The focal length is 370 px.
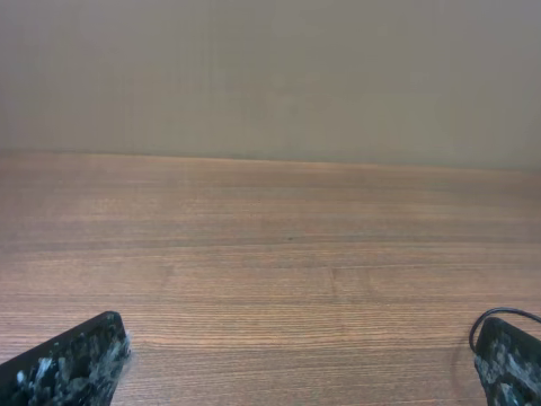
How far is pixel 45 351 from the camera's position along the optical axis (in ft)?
0.240

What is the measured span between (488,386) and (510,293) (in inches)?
13.10

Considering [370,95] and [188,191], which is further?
[370,95]

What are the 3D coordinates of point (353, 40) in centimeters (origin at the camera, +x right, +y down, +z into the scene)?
(12.5, -24.5, 53.9)

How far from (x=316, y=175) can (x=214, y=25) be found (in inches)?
10.40

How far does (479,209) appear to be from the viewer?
50.4 cm

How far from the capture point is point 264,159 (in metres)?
0.631

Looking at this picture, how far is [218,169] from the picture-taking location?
0.583m

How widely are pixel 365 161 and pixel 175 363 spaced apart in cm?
47.0

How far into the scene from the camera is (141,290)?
1.154ft

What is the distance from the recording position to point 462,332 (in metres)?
0.311

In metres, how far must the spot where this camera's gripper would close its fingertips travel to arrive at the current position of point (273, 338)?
0.224

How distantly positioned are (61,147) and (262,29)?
14.71 inches

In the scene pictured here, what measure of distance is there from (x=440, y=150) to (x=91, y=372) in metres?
0.654

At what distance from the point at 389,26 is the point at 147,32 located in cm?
35.3

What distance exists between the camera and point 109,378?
0.302 feet

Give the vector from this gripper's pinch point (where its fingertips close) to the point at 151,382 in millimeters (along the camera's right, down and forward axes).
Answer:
(-93, 96, 176)

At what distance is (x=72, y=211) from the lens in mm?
466

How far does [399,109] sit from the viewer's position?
591mm

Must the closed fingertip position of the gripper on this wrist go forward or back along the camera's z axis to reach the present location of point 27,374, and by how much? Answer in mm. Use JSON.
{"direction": "back", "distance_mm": 28}

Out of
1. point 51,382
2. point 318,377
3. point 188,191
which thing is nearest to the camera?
point 51,382

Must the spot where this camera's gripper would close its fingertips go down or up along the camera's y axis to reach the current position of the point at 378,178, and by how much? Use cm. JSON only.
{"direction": "up", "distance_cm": 7.3}

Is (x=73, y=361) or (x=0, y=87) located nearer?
(x=73, y=361)

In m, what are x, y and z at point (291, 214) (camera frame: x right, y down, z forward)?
(0.028, 0.015, 0.474)

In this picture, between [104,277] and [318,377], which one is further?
[104,277]

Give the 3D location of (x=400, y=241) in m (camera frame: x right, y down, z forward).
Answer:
(0.158, 0.047, 0.429)

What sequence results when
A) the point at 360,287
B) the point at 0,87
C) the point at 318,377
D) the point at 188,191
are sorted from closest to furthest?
1. the point at 318,377
2. the point at 360,287
3. the point at 188,191
4. the point at 0,87
